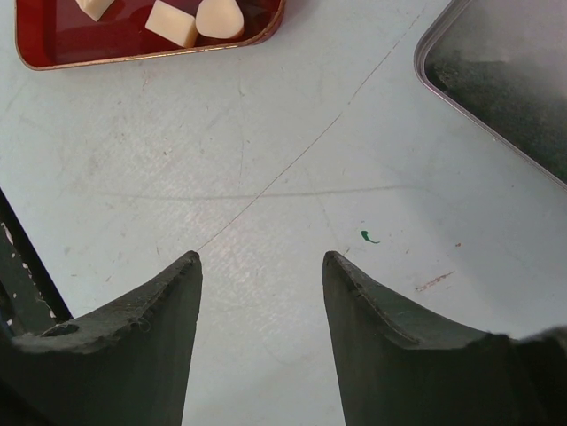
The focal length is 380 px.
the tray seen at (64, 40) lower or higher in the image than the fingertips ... Higher.
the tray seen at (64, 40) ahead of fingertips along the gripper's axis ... 24.0 centimeters.
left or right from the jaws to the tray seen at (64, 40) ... Left.
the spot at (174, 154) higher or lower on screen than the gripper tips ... Higher.
